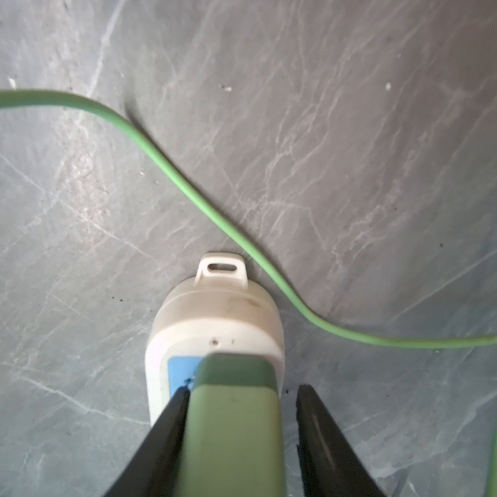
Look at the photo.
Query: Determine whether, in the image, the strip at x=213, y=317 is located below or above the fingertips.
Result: above
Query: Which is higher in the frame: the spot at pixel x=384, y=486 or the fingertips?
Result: the fingertips
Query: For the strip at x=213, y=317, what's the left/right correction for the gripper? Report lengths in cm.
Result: 1.1 cm to the left
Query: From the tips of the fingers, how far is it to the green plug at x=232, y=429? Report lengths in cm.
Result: 2.3 cm
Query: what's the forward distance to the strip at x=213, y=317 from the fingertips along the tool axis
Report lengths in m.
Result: 0.010 m
